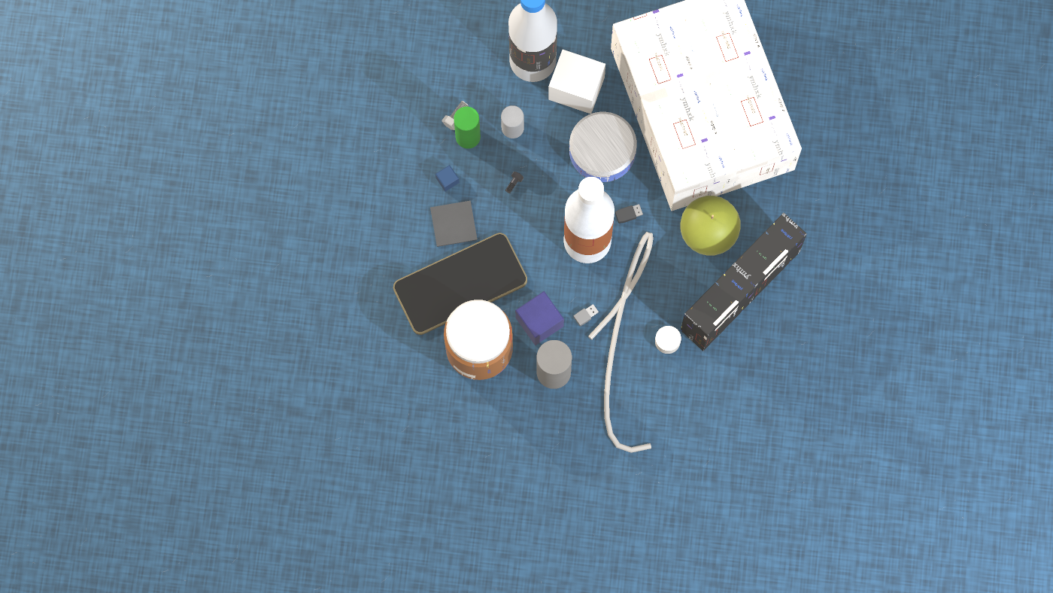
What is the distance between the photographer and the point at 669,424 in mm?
3221

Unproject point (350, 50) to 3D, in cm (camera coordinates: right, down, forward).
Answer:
(-22.6, -31.6, 334.0)

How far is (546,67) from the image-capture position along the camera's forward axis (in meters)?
3.290

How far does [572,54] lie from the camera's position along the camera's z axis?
3.281 m

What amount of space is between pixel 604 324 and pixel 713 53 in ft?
1.197

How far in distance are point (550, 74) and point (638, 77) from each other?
148 mm

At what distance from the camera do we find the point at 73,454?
3214mm

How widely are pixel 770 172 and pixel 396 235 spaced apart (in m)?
0.479

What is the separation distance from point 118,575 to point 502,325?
0.561 meters

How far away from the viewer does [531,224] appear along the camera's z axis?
10.772ft

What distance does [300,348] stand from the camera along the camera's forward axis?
10.650 feet

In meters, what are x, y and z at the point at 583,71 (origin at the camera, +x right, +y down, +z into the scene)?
(0.072, -0.284, 3.276)

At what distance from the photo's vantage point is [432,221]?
328.2cm

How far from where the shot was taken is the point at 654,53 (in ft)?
10.625
